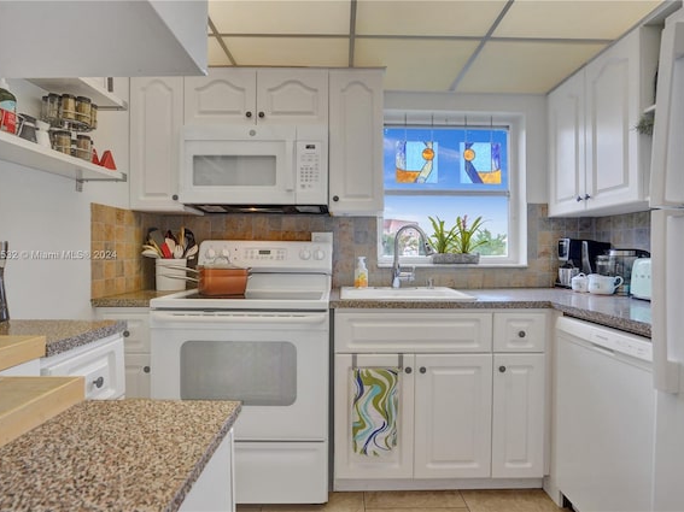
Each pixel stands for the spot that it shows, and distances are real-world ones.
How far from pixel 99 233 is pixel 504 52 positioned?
82.9 inches

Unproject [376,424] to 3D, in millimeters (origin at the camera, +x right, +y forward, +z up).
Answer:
(153, 1837, -739)

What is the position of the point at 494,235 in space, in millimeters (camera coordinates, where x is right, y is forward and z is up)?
(950, 2612, 128)

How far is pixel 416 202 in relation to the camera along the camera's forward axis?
2616 millimetres

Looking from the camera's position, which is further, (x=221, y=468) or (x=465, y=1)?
(x=465, y=1)

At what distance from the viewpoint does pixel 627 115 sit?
5.79ft

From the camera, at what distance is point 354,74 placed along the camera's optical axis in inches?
84.9

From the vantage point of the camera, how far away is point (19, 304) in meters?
1.50

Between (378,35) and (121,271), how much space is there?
1689 mm

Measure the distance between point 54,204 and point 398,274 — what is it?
5.34 ft

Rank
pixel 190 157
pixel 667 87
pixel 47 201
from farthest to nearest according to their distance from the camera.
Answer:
pixel 190 157, pixel 47 201, pixel 667 87

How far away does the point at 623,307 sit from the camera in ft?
5.29

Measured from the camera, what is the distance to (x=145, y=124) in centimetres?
217

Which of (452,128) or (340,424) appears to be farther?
(452,128)

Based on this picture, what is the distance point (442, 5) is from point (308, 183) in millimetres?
956

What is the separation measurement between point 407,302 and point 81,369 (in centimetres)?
122

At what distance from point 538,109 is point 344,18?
4.52ft

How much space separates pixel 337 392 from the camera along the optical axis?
6.09 ft

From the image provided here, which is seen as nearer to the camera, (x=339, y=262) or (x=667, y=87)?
(x=667, y=87)

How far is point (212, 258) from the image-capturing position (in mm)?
2252

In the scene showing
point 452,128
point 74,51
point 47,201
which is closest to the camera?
point 74,51

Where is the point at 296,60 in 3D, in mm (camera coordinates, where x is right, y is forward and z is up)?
(-231, 2125, 986)

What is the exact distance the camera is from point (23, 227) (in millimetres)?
1501
